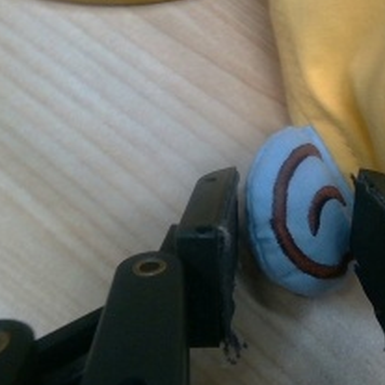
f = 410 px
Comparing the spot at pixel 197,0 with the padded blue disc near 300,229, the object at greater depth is the spot at pixel 197,0.
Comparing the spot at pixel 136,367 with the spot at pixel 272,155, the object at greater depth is the spot at pixel 272,155.
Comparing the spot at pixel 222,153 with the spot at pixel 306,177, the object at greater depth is the spot at pixel 222,153.
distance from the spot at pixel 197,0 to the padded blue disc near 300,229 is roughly 9 cm
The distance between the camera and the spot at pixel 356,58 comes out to 12 cm.
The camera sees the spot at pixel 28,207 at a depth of 11 cm.
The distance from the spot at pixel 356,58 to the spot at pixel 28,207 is 10 cm.
